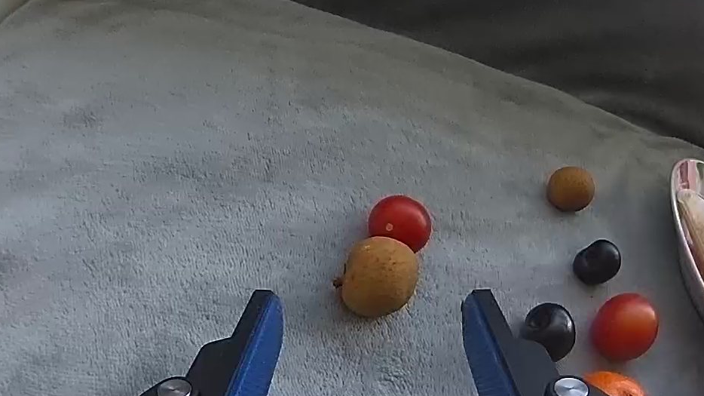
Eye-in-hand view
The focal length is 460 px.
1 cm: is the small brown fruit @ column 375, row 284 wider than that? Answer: yes
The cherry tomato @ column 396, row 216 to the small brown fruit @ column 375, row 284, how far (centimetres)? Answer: around 3 cm
